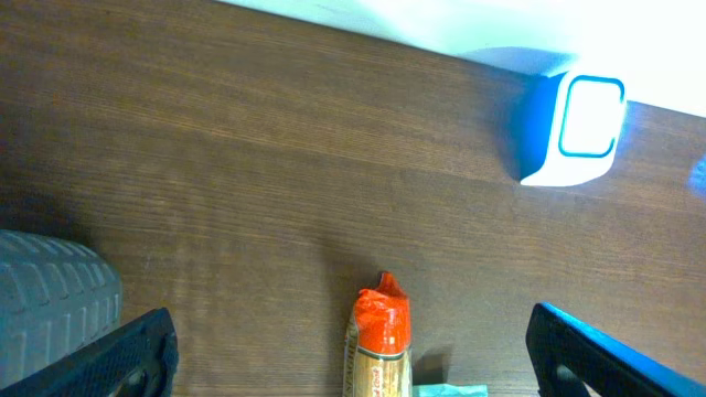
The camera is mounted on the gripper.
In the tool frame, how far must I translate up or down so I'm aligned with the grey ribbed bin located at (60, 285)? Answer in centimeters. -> It's 7.9 cm down.
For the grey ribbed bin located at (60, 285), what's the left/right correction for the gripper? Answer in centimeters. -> About 19.1 cm left.
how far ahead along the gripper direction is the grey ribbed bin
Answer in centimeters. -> The grey ribbed bin is 11.1 cm ahead.
